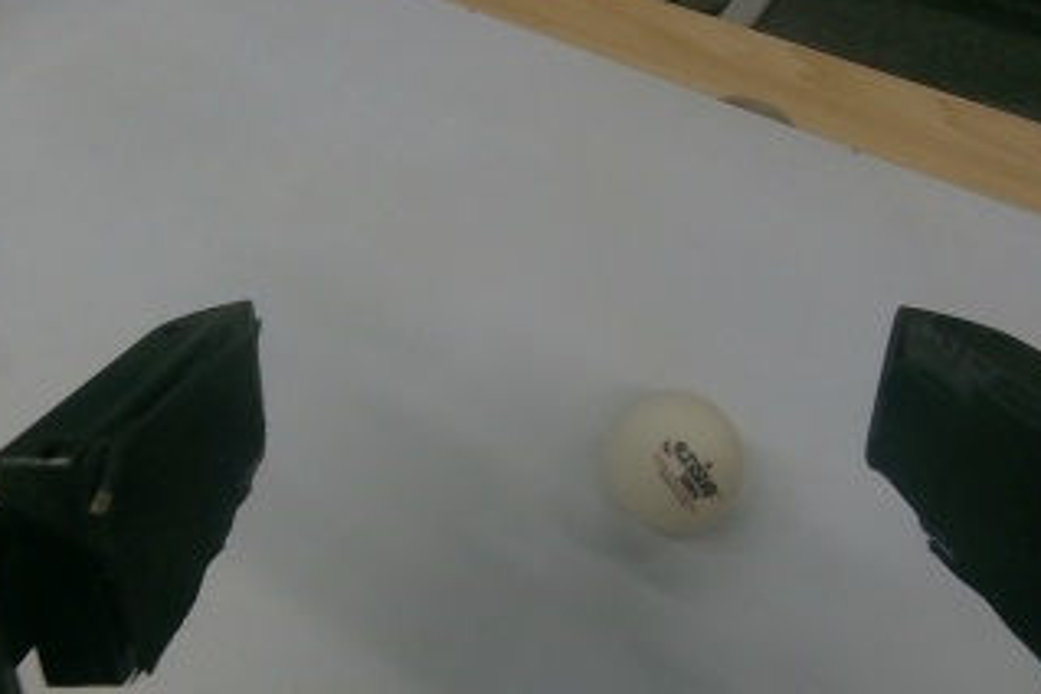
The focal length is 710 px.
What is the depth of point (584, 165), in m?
0.31
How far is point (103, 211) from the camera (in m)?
0.28
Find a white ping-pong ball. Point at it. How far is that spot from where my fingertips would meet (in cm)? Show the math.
Where the fingertips would meet: pixel (549, 342), depth ≈ 11.2 cm
White ping-pong ball: pixel (675, 453), depth ≈ 19.0 cm
Ahead = object depth − fingertip depth = 19.0 − 11.2 = 7.8 cm
Right of the fingertips ≈ 4.0 cm
Down from the fingertips ≈ 3.4 cm
Total distance = √(ahead² + right² + down²) = √(7.8² + 4.0² + 3.4²) = 9.4 cm
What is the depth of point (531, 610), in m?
0.20
